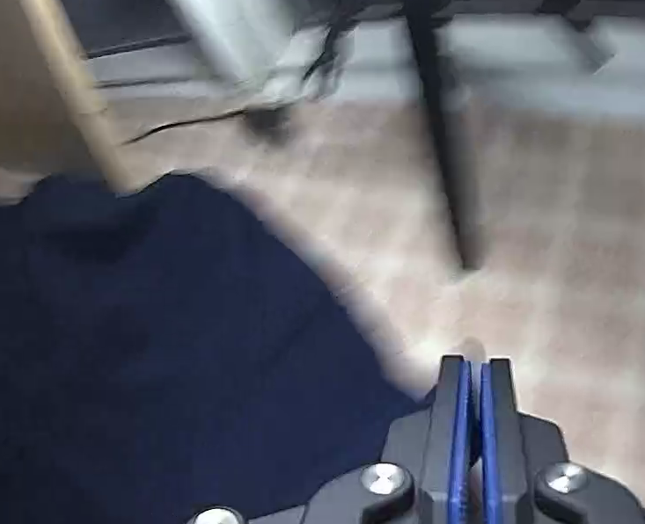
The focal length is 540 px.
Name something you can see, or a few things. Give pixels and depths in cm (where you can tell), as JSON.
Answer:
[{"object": "navy cloth", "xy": [122, 348]}, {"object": "dark pole", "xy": [448, 155], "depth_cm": 21.1}]

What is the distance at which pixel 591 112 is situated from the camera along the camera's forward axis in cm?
23.7

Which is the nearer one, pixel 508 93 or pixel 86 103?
pixel 508 93

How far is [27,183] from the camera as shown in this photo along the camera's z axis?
19.05 inches

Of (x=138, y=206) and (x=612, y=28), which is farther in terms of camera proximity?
(x=138, y=206)

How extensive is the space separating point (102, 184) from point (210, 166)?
4.92 inches

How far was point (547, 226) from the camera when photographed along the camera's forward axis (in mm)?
217

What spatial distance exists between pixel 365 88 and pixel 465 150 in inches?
3.60

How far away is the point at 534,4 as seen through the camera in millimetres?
299

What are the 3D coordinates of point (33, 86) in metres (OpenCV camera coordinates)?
(-0.250, -0.134, 0.389)

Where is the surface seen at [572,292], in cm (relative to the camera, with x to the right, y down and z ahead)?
(9.7, 1.3, 19.7)

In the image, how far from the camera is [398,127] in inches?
11.33

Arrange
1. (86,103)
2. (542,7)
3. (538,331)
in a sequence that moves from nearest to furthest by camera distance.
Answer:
(538,331), (542,7), (86,103)

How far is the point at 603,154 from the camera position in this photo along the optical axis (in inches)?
8.72

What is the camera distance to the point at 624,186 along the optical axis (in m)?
0.21

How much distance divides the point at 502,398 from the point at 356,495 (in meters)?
0.04

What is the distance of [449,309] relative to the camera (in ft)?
0.72

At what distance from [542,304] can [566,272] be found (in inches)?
0.66
